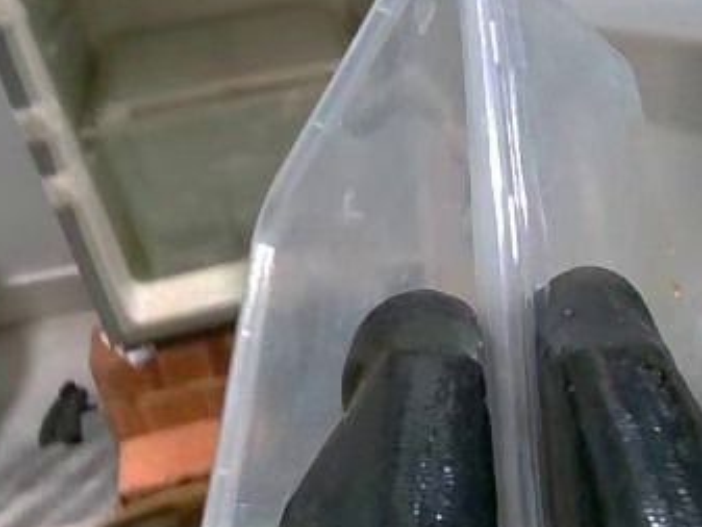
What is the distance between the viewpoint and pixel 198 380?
106.0cm

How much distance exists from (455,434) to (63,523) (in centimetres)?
113.7

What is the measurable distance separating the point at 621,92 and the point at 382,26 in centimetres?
5.2

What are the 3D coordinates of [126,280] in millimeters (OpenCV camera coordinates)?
(-264, 19, 1036)

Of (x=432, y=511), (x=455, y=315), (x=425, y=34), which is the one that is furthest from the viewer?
(x=425, y=34)

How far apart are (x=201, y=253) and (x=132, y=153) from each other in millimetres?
152

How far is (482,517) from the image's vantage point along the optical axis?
0.208 ft

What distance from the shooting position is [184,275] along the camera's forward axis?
1072mm

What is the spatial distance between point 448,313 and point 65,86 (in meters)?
0.943

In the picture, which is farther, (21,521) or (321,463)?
(21,521)

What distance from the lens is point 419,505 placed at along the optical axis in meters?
0.062

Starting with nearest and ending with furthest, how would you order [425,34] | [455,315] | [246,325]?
[455,315] < [425,34] < [246,325]

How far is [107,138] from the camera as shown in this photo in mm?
958

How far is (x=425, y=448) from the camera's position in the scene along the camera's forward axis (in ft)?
0.217

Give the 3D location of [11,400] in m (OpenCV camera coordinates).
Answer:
(-0.493, 0.200, 1.297)

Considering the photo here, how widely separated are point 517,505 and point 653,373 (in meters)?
0.017

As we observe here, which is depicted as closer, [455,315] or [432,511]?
[432,511]

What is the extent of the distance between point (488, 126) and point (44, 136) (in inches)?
33.06

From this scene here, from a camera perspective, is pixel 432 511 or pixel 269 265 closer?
pixel 432 511

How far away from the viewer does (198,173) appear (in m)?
1.004

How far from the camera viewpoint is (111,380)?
3.412ft

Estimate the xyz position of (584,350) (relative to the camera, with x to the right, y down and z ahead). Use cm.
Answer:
(2.1, 0.8, 7.4)

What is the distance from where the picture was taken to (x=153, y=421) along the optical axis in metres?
1.083
